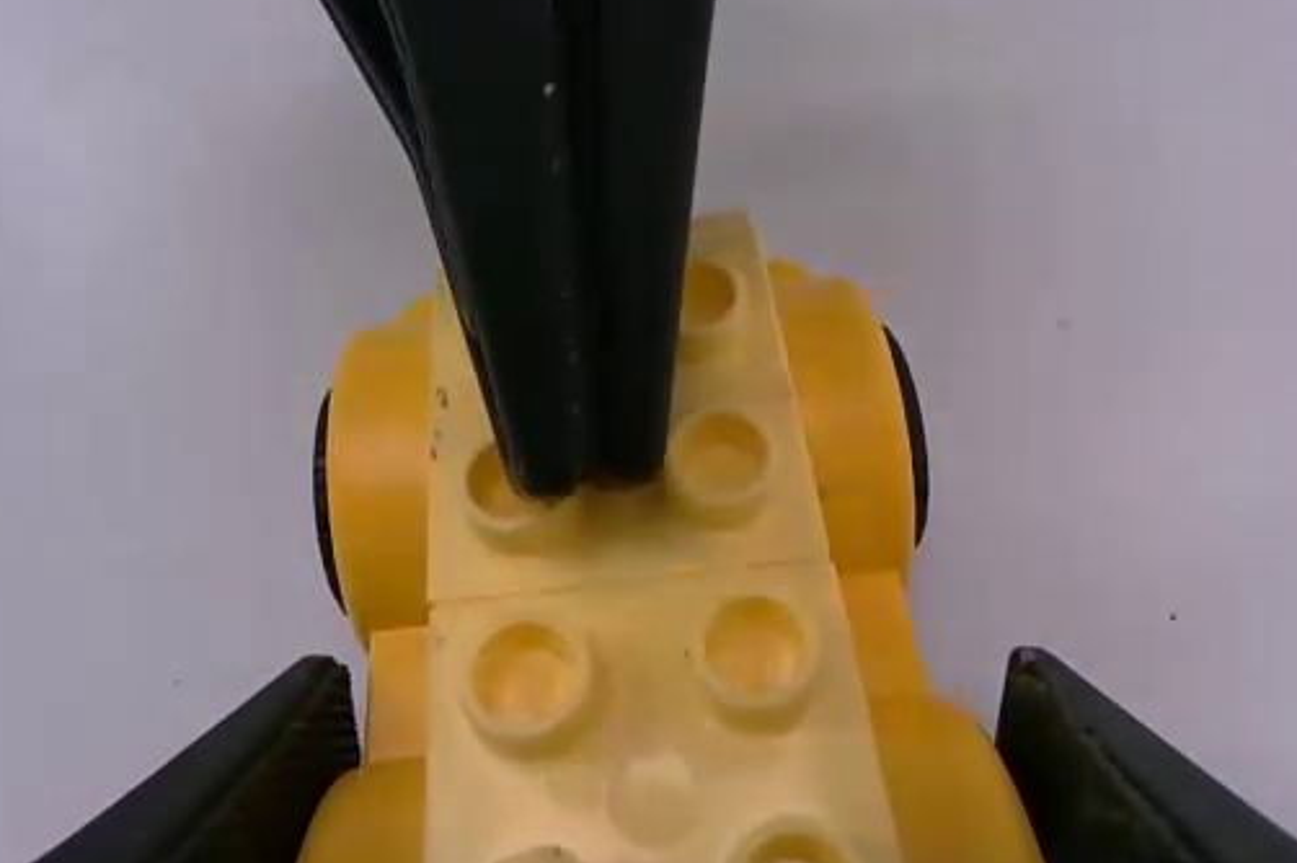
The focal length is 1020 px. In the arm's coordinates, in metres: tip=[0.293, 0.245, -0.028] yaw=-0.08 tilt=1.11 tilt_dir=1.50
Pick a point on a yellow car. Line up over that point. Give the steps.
Yellow car: at (652, 748)
Where the gripper would land: (674, 714)
Gap right in the image ~ -0.001 m
Gap up in the image ~ -0.008 m
Image right, in the arm's axes = (cos(yaw), sin(yaw)) = (cos(-0.08), sin(-0.08)) = (0.997, -0.080)
Image up, in the arm's axes = (-sin(yaw), cos(yaw)) = (0.080, 0.997)
Move = gap right * image right + gap up * image up = -0.001 * (0.997, -0.080) + (-0.008) * (0.080, 0.997) = (-0.002, -0.008) m
New position = tip + move = (0.293, 0.245) + (-0.002, -0.008) = (0.291, 0.237) m
Distance to move = sqrt((-0.002)**2 + (-0.008)**2) = 0.008 m
Lined up before the move (within 0.02 m)? 0.008 < 0.02, so yes
